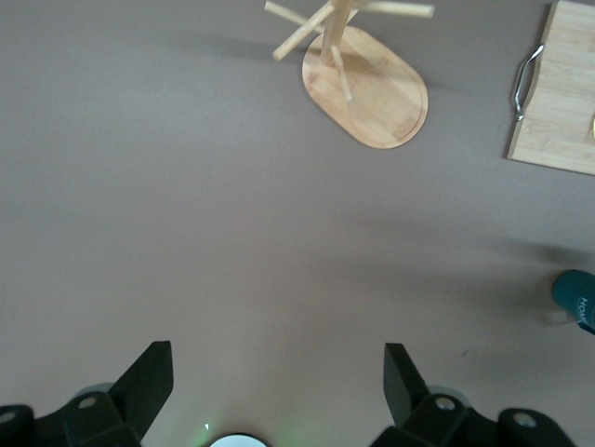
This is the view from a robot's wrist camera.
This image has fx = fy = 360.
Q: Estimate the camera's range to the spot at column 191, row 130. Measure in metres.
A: 0.597 metres
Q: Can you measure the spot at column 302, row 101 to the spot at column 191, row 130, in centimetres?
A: 18.9 centimetres
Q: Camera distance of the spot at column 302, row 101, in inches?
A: 23.1 inches
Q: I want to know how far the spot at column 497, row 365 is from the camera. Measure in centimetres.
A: 67.1 centimetres
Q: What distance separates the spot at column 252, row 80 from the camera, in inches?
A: 22.9 inches
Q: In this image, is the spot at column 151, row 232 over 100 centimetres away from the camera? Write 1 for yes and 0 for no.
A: 0
